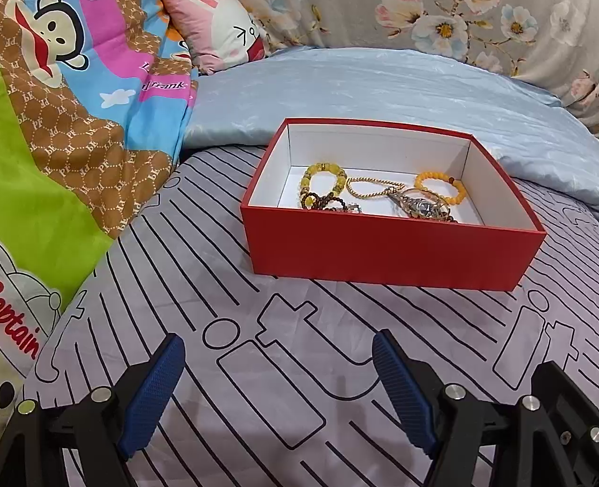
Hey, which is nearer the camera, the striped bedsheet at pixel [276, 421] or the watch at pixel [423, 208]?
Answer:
The striped bedsheet, I think.
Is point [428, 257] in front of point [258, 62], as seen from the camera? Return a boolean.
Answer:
True
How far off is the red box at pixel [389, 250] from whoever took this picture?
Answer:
That's 19.1cm.
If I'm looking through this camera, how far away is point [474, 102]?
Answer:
I'd say 51.6cm.
